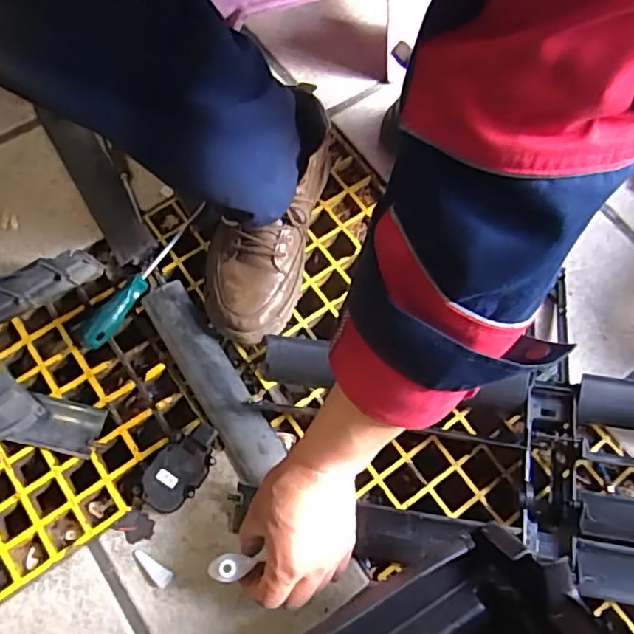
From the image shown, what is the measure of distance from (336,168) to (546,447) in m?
0.427

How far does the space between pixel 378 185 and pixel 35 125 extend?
46.1cm

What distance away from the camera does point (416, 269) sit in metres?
0.340

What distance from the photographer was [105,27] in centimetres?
36.3

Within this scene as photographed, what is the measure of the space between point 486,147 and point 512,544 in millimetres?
327

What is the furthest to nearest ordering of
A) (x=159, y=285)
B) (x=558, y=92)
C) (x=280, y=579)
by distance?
1. (x=159, y=285)
2. (x=280, y=579)
3. (x=558, y=92)

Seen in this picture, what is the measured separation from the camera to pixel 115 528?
585mm

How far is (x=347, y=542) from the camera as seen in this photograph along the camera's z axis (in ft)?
1.629

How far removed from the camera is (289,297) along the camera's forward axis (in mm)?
654

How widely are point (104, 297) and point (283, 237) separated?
232mm

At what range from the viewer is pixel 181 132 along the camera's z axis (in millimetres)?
442

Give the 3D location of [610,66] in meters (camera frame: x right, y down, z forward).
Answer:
(0.119, -0.101, 0.233)

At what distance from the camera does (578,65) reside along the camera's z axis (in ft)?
0.785

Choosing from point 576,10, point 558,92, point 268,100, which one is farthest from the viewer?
point 268,100

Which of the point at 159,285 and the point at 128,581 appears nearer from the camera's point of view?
the point at 128,581

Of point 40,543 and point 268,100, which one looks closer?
point 268,100

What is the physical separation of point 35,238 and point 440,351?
57.1 cm

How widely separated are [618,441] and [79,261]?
632 millimetres

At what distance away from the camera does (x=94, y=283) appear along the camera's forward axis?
70.3 centimetres

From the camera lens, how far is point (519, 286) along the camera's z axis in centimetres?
31.4

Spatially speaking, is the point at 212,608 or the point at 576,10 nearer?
the point at 576,10

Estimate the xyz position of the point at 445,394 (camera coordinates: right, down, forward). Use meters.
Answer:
(0.084, 0.051, 0.374)

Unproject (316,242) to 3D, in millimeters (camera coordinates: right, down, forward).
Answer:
(-1, -92, 716)
